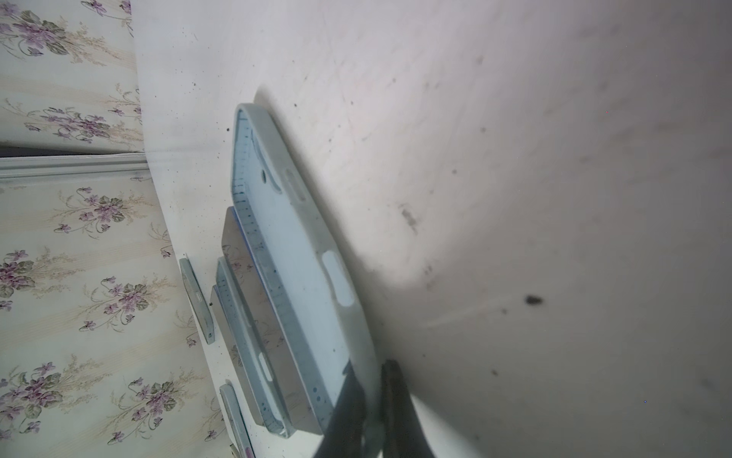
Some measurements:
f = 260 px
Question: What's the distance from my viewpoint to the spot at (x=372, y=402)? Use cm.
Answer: 8.0 cm

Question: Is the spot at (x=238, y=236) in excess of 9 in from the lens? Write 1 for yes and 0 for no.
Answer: 0

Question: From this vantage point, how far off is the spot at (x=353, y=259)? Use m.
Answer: 0.102 m

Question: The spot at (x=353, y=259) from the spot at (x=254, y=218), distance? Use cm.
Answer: 9.6 cm

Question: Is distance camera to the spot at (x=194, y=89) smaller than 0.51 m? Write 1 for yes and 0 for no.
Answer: 1

